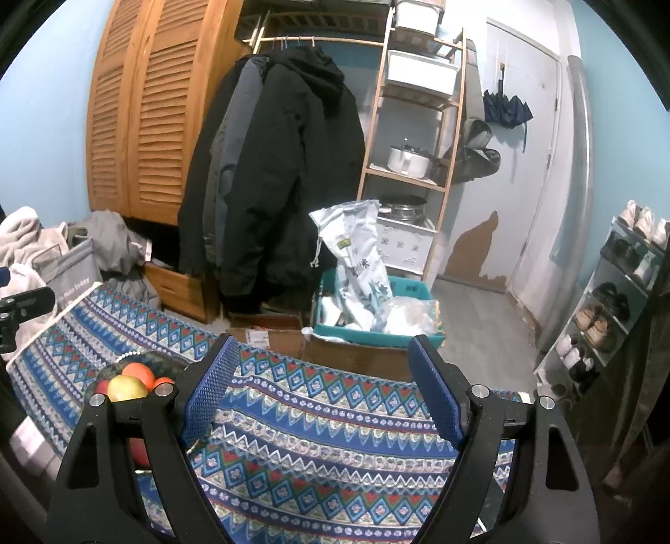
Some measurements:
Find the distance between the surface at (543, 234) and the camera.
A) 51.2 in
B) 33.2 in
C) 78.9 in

A) 51.2 in

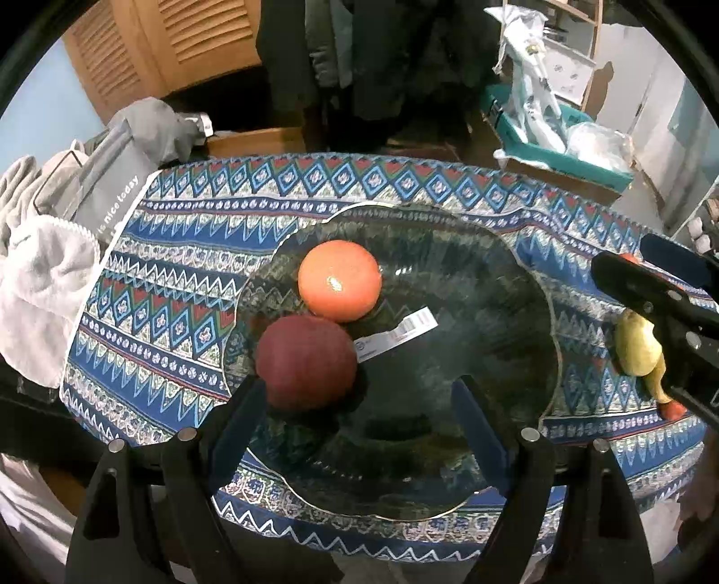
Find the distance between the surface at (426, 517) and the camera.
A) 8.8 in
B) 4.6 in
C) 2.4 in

B) 4.6 in

